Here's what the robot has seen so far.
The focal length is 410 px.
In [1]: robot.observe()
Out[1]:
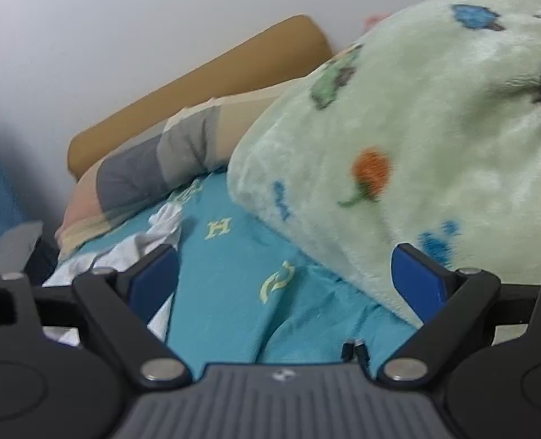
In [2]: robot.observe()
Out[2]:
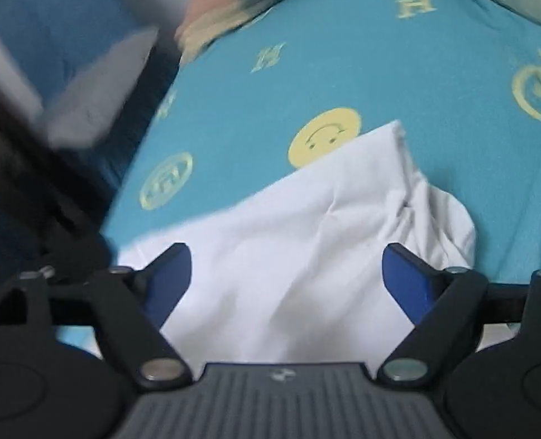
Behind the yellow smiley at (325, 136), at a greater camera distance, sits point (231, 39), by 276 mm.
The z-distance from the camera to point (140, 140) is 978 mm.
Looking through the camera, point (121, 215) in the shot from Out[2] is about 489 mm away.
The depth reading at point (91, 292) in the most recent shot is 87 mm.
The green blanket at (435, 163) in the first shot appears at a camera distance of 293 mm.
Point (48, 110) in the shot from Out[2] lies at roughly 1015 mm from the camera.
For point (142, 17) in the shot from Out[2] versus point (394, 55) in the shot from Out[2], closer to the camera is point (394, 55) in the shot from Out[2].
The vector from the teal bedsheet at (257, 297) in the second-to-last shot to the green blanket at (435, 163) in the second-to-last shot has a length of 266 mm.
